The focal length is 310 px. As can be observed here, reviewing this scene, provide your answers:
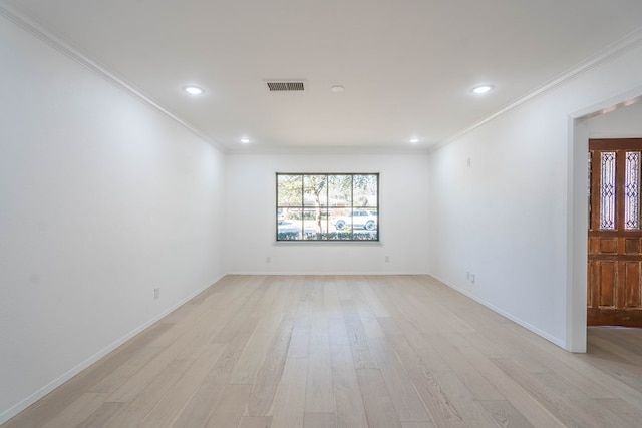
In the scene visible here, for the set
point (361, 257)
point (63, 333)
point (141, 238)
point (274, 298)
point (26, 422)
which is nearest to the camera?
point (26, 422)

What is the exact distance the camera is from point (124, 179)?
116 inches

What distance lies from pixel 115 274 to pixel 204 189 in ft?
7.72

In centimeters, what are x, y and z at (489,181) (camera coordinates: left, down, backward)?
(-219, -42, -398)

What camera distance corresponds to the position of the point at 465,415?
73.2 inches

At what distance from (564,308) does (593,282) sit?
1.10 m

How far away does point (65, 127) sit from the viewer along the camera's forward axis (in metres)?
2.26

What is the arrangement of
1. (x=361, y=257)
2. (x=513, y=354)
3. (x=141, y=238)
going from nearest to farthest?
(x=513, y=354), (x=141, y=238), (x=361, y=257)

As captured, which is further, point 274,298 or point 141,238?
point 274,298

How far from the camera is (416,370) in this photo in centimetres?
240

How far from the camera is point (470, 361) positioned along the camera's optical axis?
2.53m

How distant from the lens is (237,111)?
147 inches

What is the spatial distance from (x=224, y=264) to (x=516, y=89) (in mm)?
5297

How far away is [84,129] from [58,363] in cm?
176

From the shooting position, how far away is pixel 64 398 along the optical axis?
2.03m

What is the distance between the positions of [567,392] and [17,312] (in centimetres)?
362

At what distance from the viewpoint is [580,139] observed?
2.68 meters

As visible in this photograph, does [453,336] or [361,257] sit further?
[361,257]

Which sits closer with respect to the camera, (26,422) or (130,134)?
(26,422)

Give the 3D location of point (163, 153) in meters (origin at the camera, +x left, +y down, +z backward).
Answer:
(1.89, -0.72, -3.65)

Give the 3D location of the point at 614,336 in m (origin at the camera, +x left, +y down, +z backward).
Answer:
(-2.97, 1.24, -3.09)

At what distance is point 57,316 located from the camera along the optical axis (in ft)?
7.11

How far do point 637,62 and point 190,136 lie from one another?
4.71 metres
